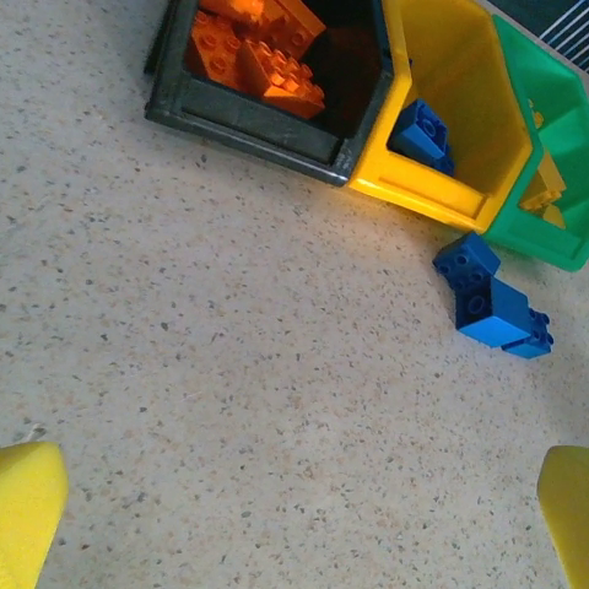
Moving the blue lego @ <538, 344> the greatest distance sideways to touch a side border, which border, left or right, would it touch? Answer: left
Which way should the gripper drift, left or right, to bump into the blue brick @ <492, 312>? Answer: right
